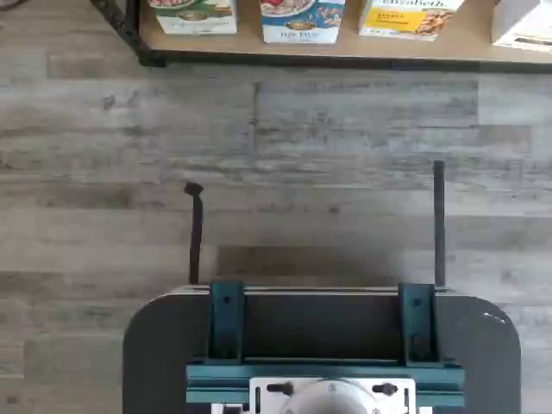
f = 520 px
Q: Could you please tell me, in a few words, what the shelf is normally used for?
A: Storing or displaying items.
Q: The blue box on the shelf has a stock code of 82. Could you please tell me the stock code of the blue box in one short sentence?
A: The stock code of the blue box is 82.
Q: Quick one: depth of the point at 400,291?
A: around 25.3 in
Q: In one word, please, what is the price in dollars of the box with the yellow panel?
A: I'm sorry, but the price can't be told from this photo.
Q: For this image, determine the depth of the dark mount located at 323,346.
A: around 26.1 in
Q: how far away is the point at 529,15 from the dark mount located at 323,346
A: around 23.4 in
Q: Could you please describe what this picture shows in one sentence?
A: A teal and white mechanical gripper on a dark rounded base is seen above a grey wood-look floor with two black strips on it, near a shelf holding several boxes.
